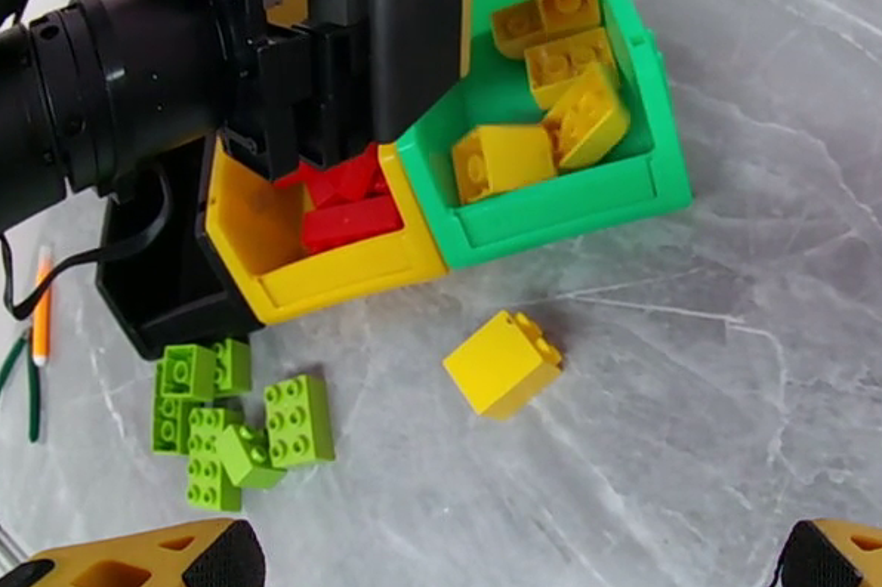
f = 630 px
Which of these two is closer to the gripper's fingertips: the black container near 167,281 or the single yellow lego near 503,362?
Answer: single yellow lego
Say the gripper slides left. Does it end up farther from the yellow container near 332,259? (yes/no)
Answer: no
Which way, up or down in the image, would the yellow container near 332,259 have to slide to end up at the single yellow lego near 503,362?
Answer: down
